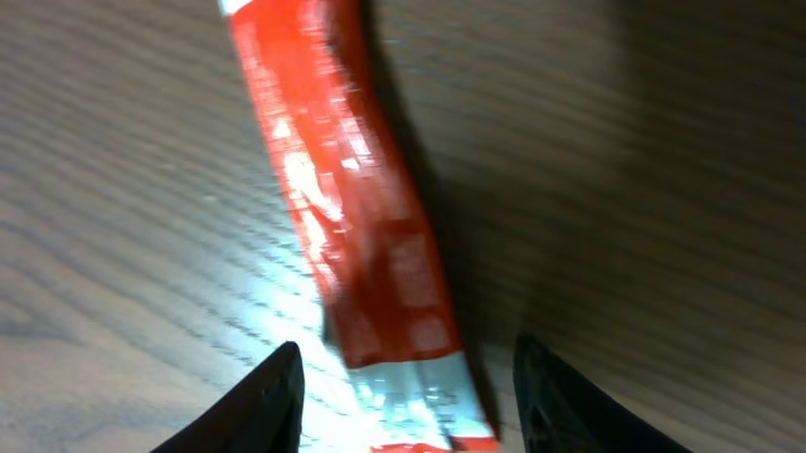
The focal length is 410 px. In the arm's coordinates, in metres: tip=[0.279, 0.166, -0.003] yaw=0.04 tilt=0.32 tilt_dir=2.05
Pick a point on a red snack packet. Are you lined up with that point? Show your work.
Red snack packet: at (365, 233)
Where the gripper would land: (398, 374)
Gap right in the image ≈ -0.007 m
Gap up in the image ≈ 0.033 m
Image right, in the arm's axes = (cos(yaw), sin(yaw)) = (cos(0.04), sin(0.04)) = (0.999, 0.040)
Image up, in the arm's axes = (-sin(yaw), cos(yaw)) = (-0.040, 0.999)
Move = gap right * image right + gap up * image up = -0.007 * (0.999, 0.040) + 0.033 * (-0.040, 0.999) = (-0.008, 0.033) m
New position = tip + move = (0.279, 0.166) + (-0.008, 0.033) = (0.271, 0.199) m
Distance to move = sqrt((-0.008)^2 + 0.033^2) = 0.034 m
Lined up (within 0.02 m)? 0.034 >= 0.02, so no
